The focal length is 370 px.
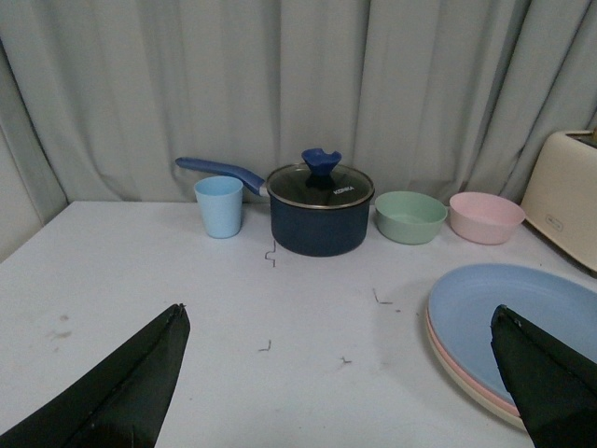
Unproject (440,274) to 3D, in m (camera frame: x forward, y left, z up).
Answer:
(0.542, -0.208, -0.066)

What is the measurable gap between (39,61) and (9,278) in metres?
0.32

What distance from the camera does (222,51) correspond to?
0.55m

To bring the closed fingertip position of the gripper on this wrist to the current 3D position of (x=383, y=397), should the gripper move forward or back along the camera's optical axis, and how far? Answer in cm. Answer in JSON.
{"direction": "forward", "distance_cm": 26.3}

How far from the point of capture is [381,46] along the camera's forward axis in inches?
21.08

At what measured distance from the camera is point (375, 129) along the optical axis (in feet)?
2.02

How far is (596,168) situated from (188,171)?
636 mm

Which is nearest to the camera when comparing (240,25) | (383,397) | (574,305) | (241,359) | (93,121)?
(383,397)

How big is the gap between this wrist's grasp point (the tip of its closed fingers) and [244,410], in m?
0.30

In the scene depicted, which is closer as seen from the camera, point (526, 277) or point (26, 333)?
point (26, 333)

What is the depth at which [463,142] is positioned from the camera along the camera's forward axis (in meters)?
0.63

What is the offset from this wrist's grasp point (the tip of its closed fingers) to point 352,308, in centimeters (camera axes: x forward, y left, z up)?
(37.5, -6.0, -8.0)

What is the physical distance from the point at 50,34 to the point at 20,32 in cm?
3.9

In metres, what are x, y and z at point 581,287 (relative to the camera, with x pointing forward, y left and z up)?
(0.451, -0.347, -0.072)

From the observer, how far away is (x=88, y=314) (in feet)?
1.52

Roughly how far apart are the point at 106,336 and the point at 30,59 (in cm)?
42.7

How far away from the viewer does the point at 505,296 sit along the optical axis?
0.48 m

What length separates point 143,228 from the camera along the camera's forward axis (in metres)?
0.65

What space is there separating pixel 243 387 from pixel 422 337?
211 mm

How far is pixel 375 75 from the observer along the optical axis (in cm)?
56.0

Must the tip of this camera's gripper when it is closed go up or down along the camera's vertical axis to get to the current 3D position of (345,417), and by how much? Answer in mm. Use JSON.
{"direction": "down", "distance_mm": 155}

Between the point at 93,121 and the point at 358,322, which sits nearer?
the point at 358,322

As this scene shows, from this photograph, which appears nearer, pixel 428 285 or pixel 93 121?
pixel 428 285

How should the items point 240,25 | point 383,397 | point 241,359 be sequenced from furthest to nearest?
point 240,25 → point 241,359 → point 383,397

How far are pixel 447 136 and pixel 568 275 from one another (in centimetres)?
28.4

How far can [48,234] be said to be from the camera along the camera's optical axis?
2.052 ft

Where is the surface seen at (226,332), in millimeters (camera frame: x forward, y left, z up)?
(438, 85, -121)
